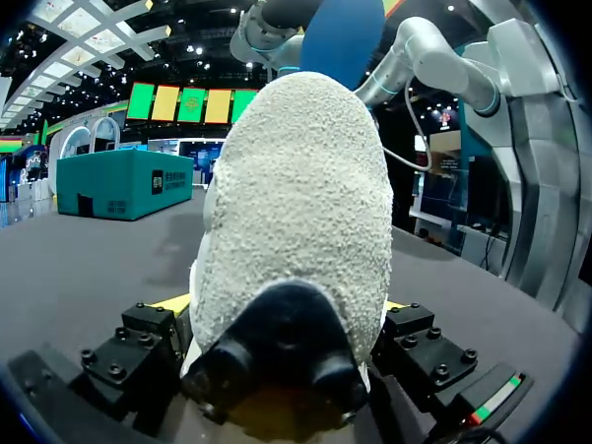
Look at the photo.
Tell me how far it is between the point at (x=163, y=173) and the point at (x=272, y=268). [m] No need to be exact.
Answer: 0.50 m
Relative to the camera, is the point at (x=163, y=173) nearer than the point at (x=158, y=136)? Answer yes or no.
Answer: yes
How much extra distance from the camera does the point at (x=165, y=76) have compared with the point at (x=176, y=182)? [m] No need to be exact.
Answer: 3.83 m
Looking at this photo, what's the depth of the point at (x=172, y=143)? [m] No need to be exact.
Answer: 5.06 m
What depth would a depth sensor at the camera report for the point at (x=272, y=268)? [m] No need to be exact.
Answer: 0.05 m
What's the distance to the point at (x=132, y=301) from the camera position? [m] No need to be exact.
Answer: 0.11 m
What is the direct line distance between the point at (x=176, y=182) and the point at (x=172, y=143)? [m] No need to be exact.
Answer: 6.03 m
